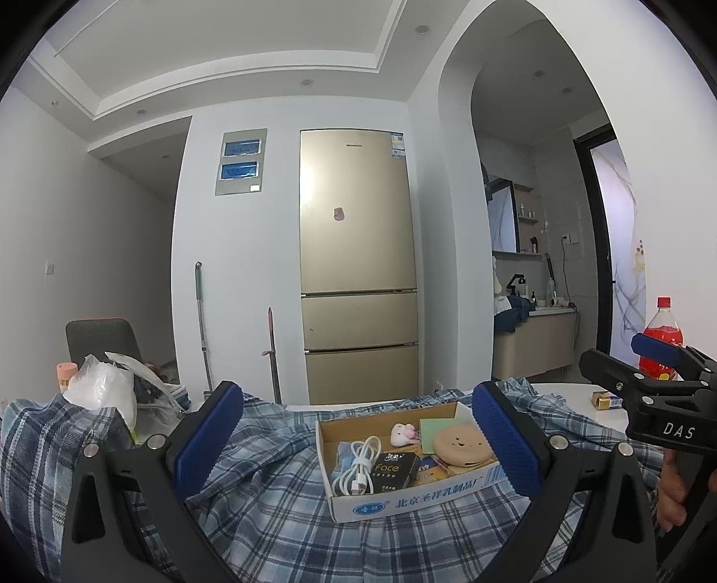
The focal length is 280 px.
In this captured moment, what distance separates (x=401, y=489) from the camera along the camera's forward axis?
22.8 centimetres

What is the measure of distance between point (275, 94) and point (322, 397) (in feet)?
6.759

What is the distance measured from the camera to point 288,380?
1.657 metres

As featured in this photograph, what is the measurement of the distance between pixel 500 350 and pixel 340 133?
1480mm

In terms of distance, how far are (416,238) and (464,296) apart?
602 mm

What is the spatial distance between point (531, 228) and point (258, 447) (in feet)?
7.826

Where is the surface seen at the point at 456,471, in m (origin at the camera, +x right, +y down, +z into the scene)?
(0.113, 0.193, 0.259)

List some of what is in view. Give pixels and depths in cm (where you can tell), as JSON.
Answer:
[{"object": "red drink bottle", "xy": [663, 334]}, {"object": "black packet", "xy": [392, 470], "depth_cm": 25.7}, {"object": "small pink plush", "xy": [400, 434], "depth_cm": 36.2}, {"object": "grey chair", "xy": [101, 341]}, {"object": "round tan plush", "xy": [462, 444], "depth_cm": 29.1}, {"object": "white plastic bag", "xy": [101, 393]}]

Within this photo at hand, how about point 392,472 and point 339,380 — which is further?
point 339,380

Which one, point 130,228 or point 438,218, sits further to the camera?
point 130,228

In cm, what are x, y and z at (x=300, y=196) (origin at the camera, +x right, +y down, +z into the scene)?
(-25.8, -47.5, 115.4)

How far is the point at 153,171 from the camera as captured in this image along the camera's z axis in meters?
2.208

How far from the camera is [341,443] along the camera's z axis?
331mm

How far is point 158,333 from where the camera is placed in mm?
2883

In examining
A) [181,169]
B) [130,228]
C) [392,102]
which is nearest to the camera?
[181,169]

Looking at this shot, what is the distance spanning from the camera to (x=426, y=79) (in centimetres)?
136.9

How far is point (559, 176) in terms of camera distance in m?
1.671

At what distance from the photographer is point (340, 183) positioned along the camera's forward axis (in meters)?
1.177
